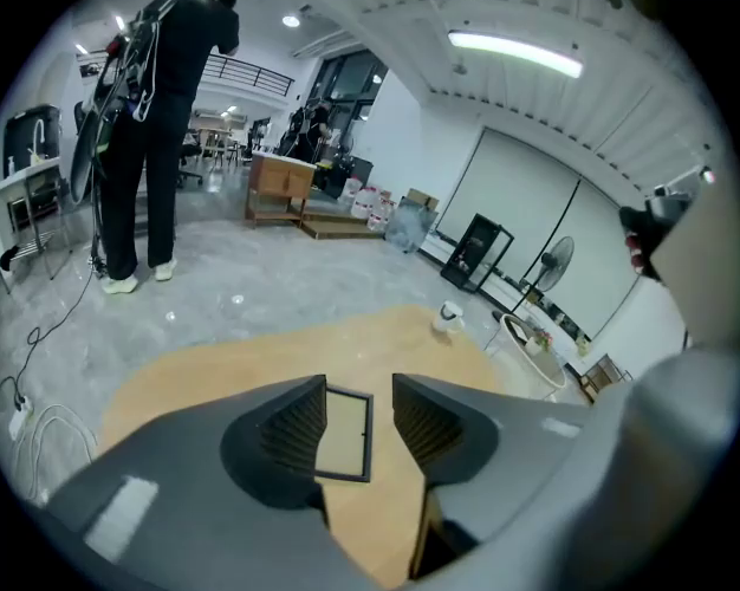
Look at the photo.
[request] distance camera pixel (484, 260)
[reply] ~246.6 centimetres
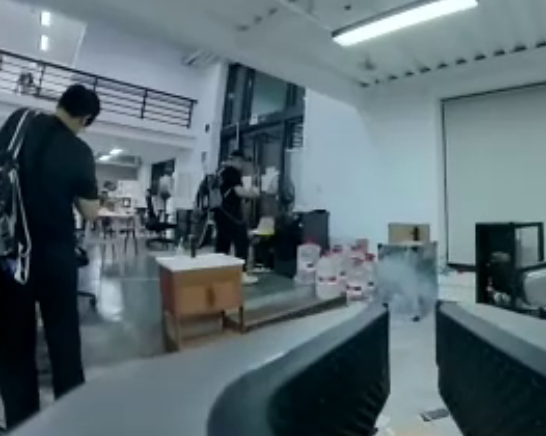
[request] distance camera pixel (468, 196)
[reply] ~319.4 centimetres
